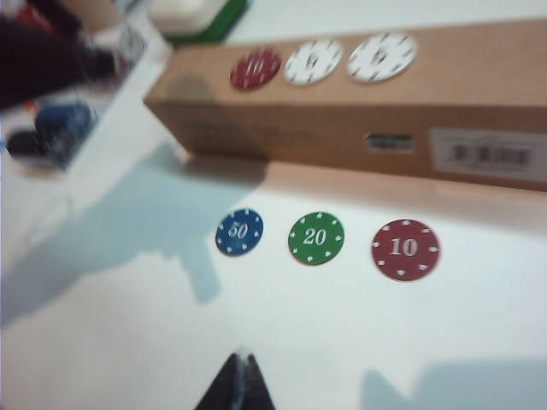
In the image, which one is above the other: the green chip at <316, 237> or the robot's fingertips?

the green chip at <316, 237>

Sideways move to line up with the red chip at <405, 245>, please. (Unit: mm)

right 81 mm

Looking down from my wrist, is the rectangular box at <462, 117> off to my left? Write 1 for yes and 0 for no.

0

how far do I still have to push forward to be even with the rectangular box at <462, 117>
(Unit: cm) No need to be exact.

13 cm

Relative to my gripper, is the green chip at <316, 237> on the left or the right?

right

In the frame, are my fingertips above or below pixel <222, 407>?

above

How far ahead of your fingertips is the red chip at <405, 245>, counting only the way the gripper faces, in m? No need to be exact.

0.12 m

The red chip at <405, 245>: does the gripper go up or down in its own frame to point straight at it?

down

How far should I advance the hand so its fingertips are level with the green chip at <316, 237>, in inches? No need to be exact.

6 in

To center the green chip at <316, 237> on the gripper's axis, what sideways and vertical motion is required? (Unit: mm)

right 31 mm and down 71 mm

